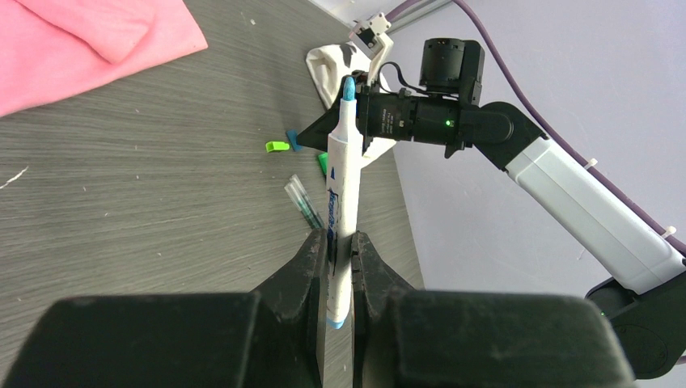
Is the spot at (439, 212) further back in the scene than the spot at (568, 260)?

Yes

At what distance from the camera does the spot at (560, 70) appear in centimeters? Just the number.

66.2

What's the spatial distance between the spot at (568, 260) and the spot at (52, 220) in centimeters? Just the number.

78.0

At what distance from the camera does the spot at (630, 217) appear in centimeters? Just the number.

33.3

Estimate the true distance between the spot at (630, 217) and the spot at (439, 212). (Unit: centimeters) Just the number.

46.7

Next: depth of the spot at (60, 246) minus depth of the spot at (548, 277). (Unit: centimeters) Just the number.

-44.4

